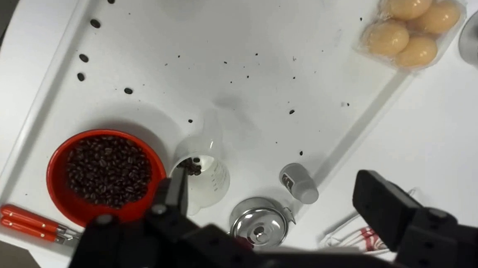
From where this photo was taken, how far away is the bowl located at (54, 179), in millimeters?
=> 416 mm
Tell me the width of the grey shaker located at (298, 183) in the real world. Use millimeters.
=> 41 mm
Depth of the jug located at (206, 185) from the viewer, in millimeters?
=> 499 mm
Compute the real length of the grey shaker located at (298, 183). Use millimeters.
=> 75 mm
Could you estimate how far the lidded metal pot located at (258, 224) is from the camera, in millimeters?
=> 492 mm
